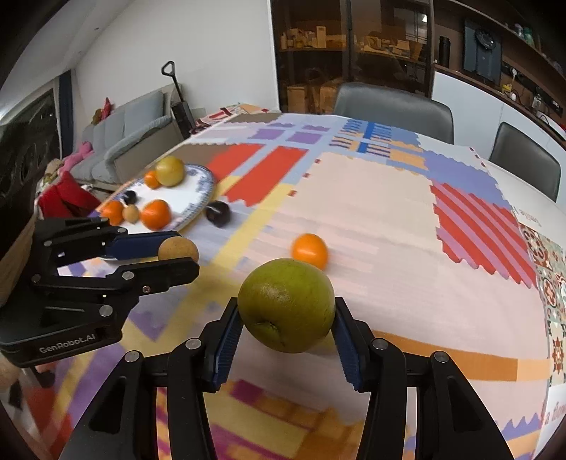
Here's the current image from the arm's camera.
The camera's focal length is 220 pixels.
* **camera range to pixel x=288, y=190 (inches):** 11.0
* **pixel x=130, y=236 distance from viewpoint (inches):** 4.9
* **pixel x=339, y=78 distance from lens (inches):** 37.9
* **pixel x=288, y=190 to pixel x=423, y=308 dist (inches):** 8.2
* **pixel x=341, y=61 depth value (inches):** 34.6
